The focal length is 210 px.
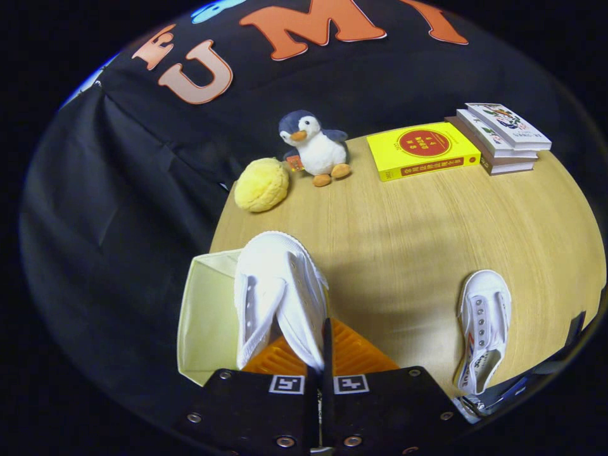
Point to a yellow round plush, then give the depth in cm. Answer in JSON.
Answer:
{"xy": [261, 184], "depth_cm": 51.0}

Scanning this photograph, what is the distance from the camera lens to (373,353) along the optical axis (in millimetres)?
86

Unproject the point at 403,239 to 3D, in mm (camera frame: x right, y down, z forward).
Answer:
(182, 24, 353)

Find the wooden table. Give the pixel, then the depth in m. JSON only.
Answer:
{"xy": [413, 234], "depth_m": 0.347}

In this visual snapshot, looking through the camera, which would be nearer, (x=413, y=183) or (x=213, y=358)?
(x=213, y=358)

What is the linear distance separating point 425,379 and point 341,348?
5.4 centimetres

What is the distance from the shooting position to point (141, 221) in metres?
0.73

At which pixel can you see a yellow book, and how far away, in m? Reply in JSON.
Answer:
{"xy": [422, 151], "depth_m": 0.397}

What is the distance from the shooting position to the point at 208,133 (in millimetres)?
755

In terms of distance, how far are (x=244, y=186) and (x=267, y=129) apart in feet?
1.21

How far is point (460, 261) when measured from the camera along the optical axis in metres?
0.28

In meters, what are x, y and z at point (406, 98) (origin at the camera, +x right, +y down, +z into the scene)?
(0.310, -0.476, 0.472)

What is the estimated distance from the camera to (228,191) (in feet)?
3.55

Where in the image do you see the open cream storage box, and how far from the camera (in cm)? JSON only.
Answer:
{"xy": [204, 316], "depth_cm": 31.7}

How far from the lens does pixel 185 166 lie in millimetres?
892

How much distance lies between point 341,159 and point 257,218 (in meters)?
0.30

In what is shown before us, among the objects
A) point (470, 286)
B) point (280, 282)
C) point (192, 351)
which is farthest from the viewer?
point (192, 351)

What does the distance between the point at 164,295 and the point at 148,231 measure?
1.089ft

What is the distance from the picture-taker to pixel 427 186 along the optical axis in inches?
15.07

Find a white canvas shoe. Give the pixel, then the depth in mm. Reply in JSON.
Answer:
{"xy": [277, 291], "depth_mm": 120}

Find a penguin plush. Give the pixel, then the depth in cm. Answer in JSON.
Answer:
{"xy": [313, 147], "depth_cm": 46.8}

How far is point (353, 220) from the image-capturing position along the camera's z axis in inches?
16.94

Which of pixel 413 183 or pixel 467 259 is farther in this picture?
pixel 413 183
